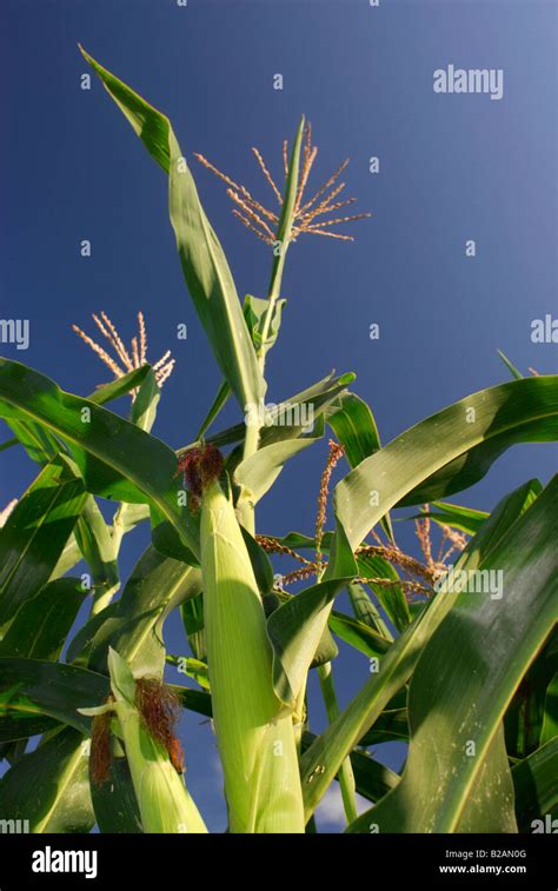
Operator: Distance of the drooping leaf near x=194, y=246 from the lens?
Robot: About 1.090 m.
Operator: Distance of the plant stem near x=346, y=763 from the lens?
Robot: About 1.109 m.
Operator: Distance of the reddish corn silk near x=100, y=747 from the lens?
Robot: About 0.970 m.
